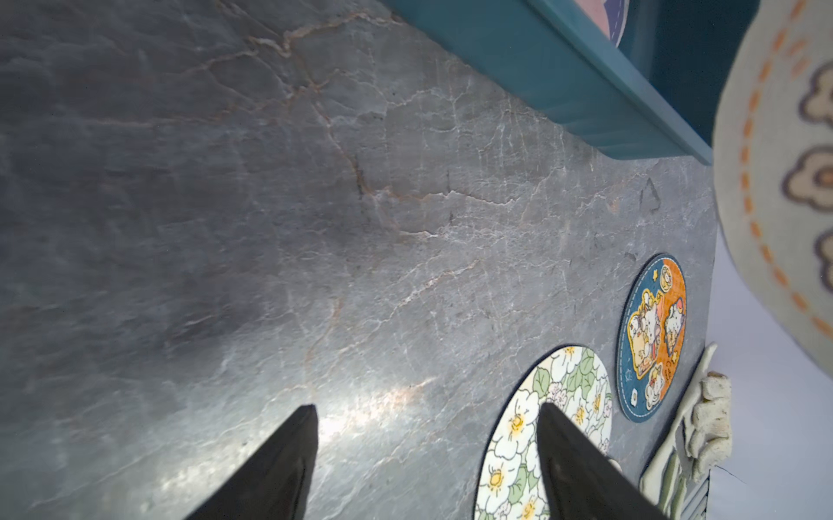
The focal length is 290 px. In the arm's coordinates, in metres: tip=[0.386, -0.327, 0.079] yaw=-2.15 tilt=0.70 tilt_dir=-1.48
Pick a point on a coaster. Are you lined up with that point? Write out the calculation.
Coaster: at (652, 329)
Going straight down, the gripper lands at: (353, 360)
Error right in the image ≈ 0.336 m
Error up in the image ≈ -0.037 m (measured parallel to the ground, though from here the point appears above the landing spot)
Image right, in the arm's axes = (cos(yaw), sin(yaw)) = (cos(-2.15), sin(-2.15)) = (-0.547, -0.837)
Image up, in the arm's axes = (-sin(yaw), cos(yaw)) = (0.837, -0.547)
Move = error right × image right + error up × image up = 0.336 × (-0.547, -0.837) + (-0.037) × (0.837, -0.547) = (-0.215, -0.261) m
Goal = tip + move = (0.386, -0.327) + (-0.215, -0.261) = (0.171, -0.588) m
Distance to move = √((-0.215)² + (-0.261)²) = 0.338 m
Lined up (within 0.02 m)? 0.338 ≥ 0.02, so no
